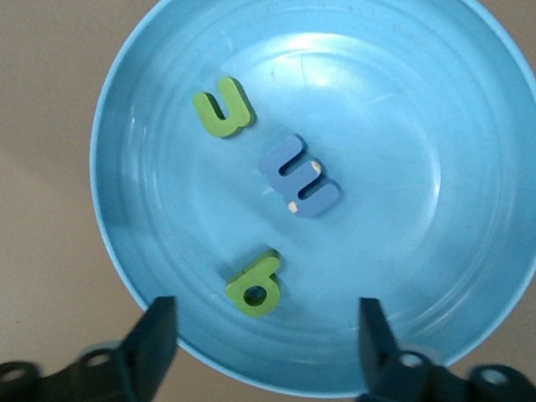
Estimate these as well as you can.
Measured along the approach axis, the fingertips are short of the blue plate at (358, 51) by 3.0 cm.
For the fingers to line up with the blue plate, the hand should shift 3.9 cm to the right.
